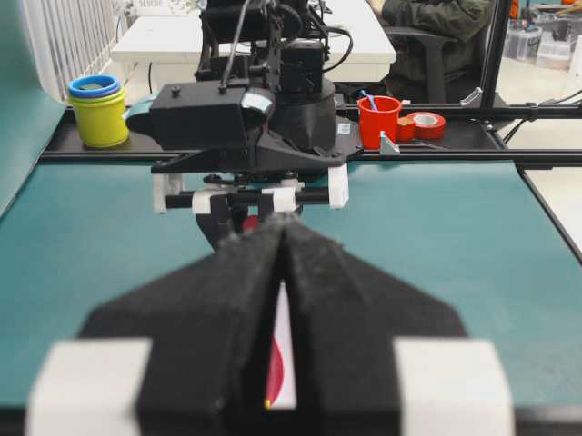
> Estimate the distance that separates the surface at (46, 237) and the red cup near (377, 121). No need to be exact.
19 in
